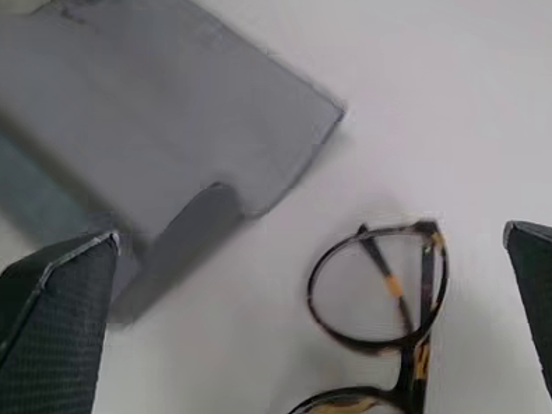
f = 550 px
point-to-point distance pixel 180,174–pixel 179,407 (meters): 0.09
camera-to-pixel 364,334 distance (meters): 0.19
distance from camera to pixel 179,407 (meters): 0.16
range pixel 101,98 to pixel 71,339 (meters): 0.16
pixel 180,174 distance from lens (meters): 0.21
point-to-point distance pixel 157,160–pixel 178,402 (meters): 0.09
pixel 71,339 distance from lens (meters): 0.08
